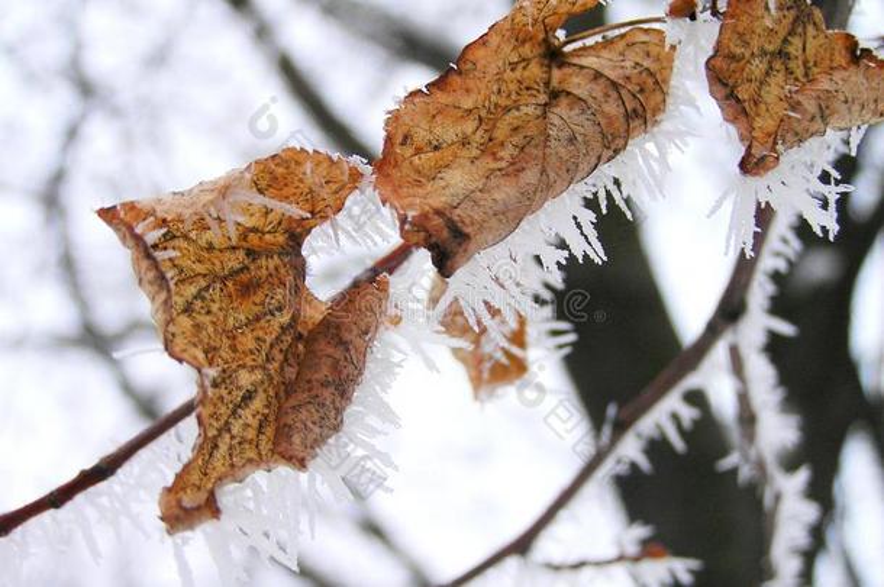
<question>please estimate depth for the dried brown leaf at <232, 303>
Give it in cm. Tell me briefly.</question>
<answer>Roughly 17.3cm.</answer>
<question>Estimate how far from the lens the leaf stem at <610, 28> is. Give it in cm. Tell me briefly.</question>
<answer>I'd say 17.8cm.</answer>
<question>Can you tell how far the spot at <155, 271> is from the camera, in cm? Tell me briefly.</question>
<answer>The spot at <155, 271> sits about 16.7cm away.</answer>
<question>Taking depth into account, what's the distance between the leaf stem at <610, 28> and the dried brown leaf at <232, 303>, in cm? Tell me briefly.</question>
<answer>Best guess: 6.3cm.</answer>
